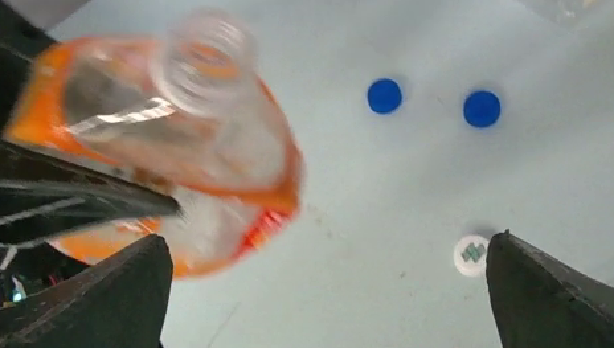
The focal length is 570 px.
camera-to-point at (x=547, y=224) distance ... 42 centimeters
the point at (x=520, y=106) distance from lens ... 47 centimeters
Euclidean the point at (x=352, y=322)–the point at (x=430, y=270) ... 7 centimeters
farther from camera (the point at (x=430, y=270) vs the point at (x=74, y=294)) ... the point at (x=430, y=270)
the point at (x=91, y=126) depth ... 19 centimeters
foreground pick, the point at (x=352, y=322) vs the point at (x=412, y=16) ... the point at (x=352, y=322)
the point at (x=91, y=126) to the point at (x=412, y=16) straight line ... 40 centimeters
